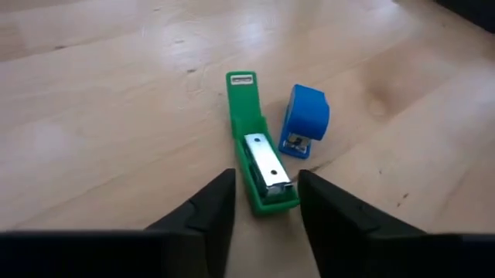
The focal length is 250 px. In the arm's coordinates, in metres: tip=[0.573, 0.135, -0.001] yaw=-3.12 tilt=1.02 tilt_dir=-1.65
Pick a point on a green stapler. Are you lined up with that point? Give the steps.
Green stapler: pixel (259, 157)
Going straight down, the gripper lands at: (270, 181)
Offset right in the image ≈ -0.006 m
Offset up in the image ≈ 0.007 m
Image right, in the arm's axes = (cos(yaw), sin(yaw)) = (cos(-3.12), sin(-3.12)) = (-1.000, -0.022)
Image up, in the arm's axes = (-sin(yaw), cos(yaw)) = (0.022, -1.000)
Move = offset right · image right + offset up · image up = -0.006 · (-1.000, -0.022) + 0.007 · (0.022, -1.000) = (0.006, -0.007) m
New position = tip + move = (0.573, 0.135) + (0.006, -0.007) = (0.579, 0.128) m
Distance to move = √(0.006² + (-0.007)²) = 0.009 m
Lined up (within 0.02 m)? 0.009 < 0.02, so yes
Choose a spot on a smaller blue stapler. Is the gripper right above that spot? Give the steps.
Smaller blue stapler: pixel (304, 123)
Going straight down, the gripper lands at: (270, 181)
Offset right in the image ≈ 0.013 m
Offset up in the image ≈ 0.023 m
Image right, in the arm's axes = (cos(yaw), sin(yaw)) = (cos(-3.12), sin(-3.12)) = (-1.000, -0.022)
Image up, in the arm's axes = (-sin(yaw), cos(yaw)) = (0.022, -1.000)
Move = offset right · image right + offset up · image up = 0.013 · (-1.000, -0.022) + 0.023 · (0.022, -1.000) = (-0.012, -0.023) m
New position = tip + move = (0.573, 0.135) + (-0.012, -0.023) = (0.561, 0.112) m
Distance to move = √((-0.012)² + (-0.023)²) = 0.026 m
Lined up (within 0.02 m)? 0.026 ≥ 0.02, so no
